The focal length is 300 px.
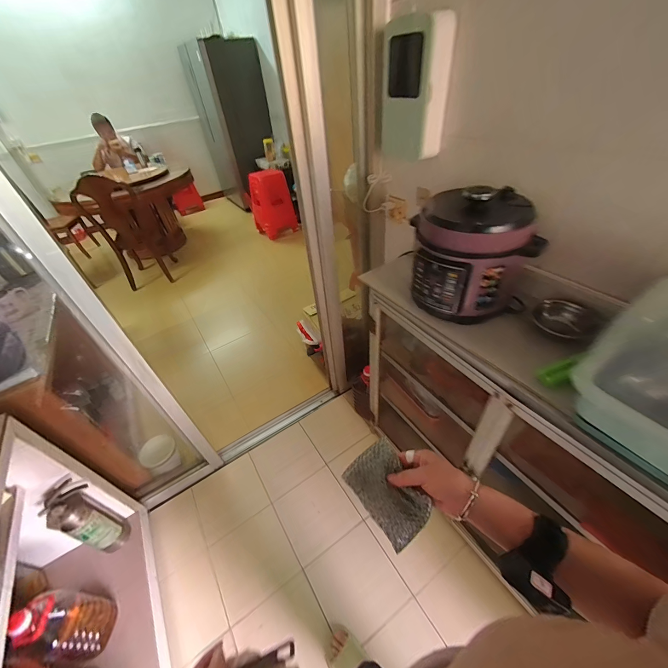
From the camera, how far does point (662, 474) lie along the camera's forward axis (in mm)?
478

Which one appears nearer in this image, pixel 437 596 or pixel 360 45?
pixel 360 45

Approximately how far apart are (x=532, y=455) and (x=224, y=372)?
5.340 ft

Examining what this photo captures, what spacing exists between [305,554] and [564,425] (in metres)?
1.033

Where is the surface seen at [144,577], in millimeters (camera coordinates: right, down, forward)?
(-649, 832, 1025)

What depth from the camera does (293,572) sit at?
110.4cm

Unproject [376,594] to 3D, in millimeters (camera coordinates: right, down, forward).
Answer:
(153, 938, 1078)

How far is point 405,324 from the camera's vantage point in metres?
0.871

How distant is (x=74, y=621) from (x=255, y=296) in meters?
1.893

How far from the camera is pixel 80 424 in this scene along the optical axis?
115.6 centimetres

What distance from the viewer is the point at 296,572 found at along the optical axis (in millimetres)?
1102

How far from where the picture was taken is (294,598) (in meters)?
1.062

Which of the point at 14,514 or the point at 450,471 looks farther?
the point at 14,514

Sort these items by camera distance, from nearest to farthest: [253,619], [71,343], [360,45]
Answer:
[360,45]
[253,619]
[71,343]

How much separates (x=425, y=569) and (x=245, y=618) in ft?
2.137

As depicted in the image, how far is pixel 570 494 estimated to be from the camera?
27.21 inches

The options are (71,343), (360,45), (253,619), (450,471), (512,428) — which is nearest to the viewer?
(450,471)

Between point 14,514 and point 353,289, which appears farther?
point 353,289

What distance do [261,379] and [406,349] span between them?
107.8 cm

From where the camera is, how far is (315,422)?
5.184ft

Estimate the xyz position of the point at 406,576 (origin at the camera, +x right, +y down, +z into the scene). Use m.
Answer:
(0.267, 0.887, 1.095)

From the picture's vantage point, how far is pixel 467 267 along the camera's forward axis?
66.0cm

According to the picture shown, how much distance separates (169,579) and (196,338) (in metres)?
1.316
